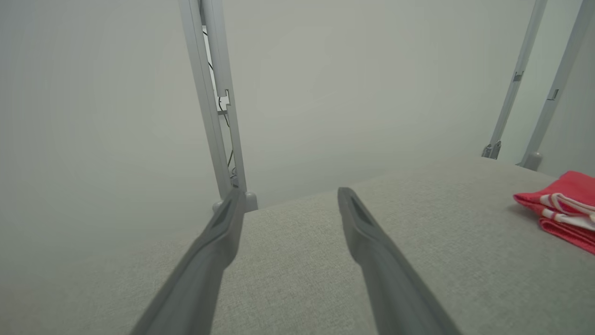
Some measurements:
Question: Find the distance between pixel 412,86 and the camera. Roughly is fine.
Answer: 0.67 m from the camera.

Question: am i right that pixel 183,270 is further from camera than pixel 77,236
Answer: nope

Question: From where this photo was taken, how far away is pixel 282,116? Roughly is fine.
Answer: I'd estimate 0.57 m.

